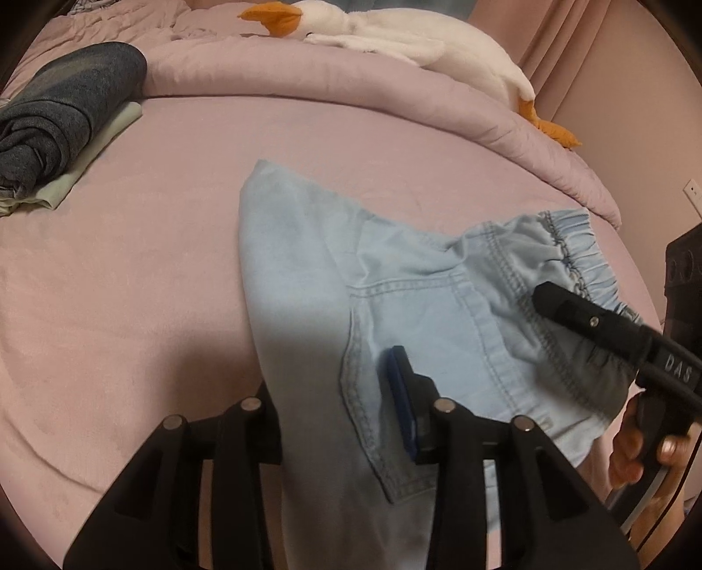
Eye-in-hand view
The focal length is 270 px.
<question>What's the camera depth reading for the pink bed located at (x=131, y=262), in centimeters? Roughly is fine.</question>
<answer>~12 centimeters.</answer>
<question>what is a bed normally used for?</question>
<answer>sleeping and resting</answer>
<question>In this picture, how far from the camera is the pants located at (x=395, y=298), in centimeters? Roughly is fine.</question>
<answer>~14 centimeters.</answer>
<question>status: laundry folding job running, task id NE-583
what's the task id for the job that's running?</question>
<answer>the task id is NE-583.</answer>
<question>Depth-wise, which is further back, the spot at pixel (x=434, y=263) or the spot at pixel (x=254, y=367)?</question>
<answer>The spot at pixel (x=434, y=263).</answer>
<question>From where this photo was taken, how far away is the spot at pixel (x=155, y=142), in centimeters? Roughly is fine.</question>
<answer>~18 centimeters.</answer>
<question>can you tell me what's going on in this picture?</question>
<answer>a pair of light-blue denim pants is being held up by black grippers over a bed with pink bedding. a rolled-up dark denim item sits on something pale green at the left, and a white plush toy with an orange beak lies at the back. a person's hand is visible on the right, holding one of the grippers.</answer>
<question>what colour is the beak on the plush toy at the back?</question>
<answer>the beak is orange.</answer>
